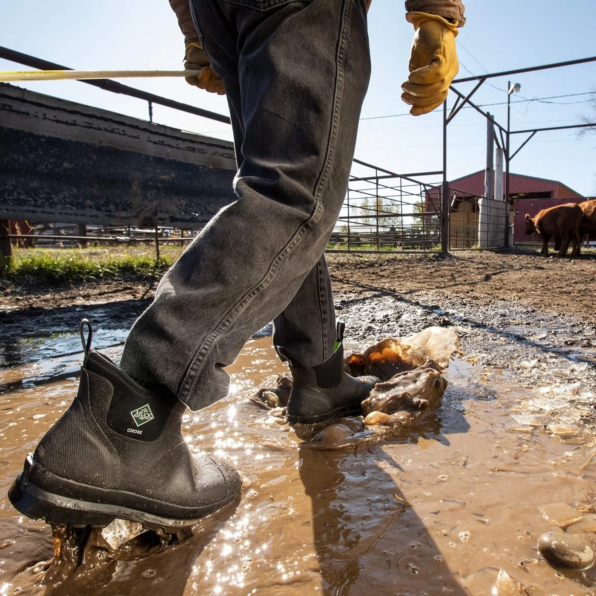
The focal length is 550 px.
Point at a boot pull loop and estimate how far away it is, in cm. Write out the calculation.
Location: (89, 336)
Edges: (84, 319), (86, 361)
Span in pixels = √((86 − 84)² + (361 − 319)²) = 42 px
Real span ≈ 5.8 cm
Distance = focal length × real span ÷ span in pixels = 550 × 5.8 ÷ 42 = 76.0 cm
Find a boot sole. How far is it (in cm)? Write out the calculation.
Location: (89, 509)
Edges: (8, 497), (228, 502)
Span in pixels = √((228 − 8)² + (502 − 497)²) = 220 px
Real span ≈ 27.3 cm
Distance = focal length × real span ÷ span in pixels = 550 × 27.3 ÷ 220 = 68.2 cm
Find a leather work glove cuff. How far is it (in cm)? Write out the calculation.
Location: (428, 16)
Edges: (406, 15), (457, 26)
Span in pixels = √((457 − 406)² + (26 − 15)²) = 52 px
Real span ≈ 8.5 cm
Distance = focal length × real span ÷ span in pixels = 550 × 8.5 ÷ 52 = 89.9 cm
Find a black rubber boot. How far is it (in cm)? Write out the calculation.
Location: (119, 459)
Edges: (37, 446), (239, 478)
Span in pixels = √((239 − 37)² + (478 − 446)²) = 205 px
Real span ≈ 26.5 cm
Distance = focal length × real span ÷ span in pixels = 550 × 26.5 ÷ 205 = 71.1 cm
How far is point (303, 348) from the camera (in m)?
1.057
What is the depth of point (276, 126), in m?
0.800
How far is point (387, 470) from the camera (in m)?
0.901
